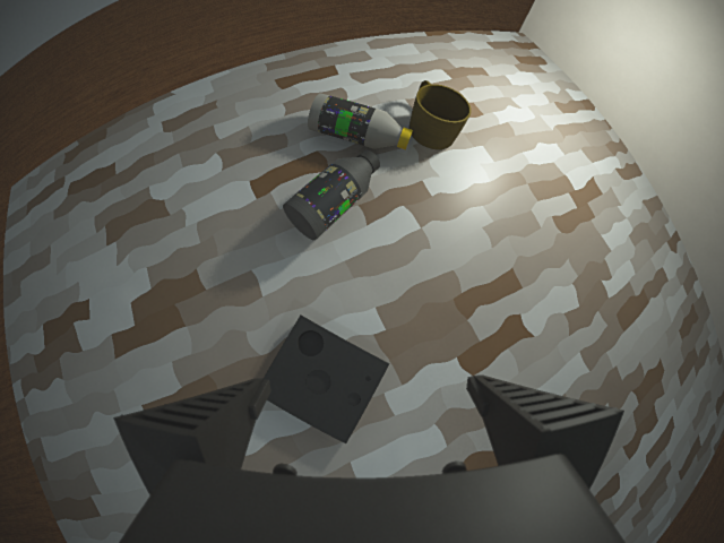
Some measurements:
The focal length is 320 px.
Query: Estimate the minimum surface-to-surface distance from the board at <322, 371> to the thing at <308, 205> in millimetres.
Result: 88 millimetres
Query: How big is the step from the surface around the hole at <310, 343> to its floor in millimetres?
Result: 13 millimetres
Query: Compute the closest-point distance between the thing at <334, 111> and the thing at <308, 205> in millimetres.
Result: 22 millimetres
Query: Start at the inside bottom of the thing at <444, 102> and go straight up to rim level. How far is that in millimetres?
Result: 59 millimetres
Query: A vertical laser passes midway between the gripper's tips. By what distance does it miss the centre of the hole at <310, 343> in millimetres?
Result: 50 millimetres
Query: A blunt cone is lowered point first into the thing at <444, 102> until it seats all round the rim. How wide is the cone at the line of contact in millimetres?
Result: 77 millimetres
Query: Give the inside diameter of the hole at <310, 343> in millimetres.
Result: 28 millimetres
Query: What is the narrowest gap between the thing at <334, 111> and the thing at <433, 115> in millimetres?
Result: 16 millimetres
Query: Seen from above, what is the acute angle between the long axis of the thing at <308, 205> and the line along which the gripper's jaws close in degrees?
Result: 48 deg
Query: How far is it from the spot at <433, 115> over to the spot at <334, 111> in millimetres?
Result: 133 millimetres
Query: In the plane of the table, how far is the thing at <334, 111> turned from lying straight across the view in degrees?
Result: 19 deg
